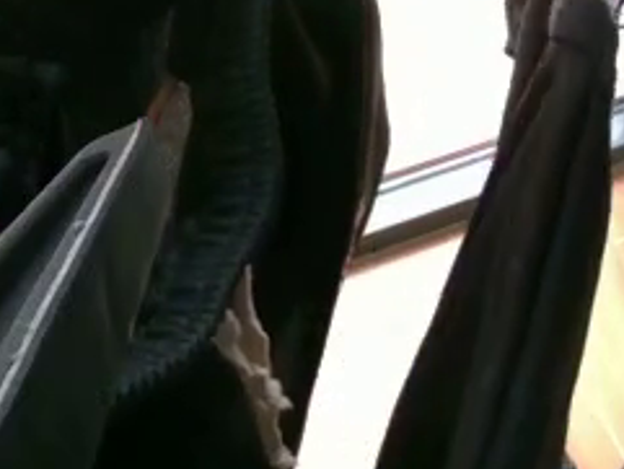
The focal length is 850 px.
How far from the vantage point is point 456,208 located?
4.538 feet

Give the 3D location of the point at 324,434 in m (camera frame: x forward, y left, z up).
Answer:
(1.255, -0.024, -0.289)

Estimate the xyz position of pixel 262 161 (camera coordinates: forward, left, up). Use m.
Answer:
(0.241, 0.013, 0.021)

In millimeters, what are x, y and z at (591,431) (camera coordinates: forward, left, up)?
(1206, -411, -288)

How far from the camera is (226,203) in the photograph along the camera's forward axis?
24.4 centimetres

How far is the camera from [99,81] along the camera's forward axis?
0.839 ft

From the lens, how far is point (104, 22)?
0.251 metres

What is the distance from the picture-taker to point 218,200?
0.247 m

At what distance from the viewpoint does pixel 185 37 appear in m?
0.250

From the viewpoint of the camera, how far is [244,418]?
0.323 meters

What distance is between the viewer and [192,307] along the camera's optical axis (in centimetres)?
22.4

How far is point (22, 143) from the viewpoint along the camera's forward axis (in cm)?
24.0
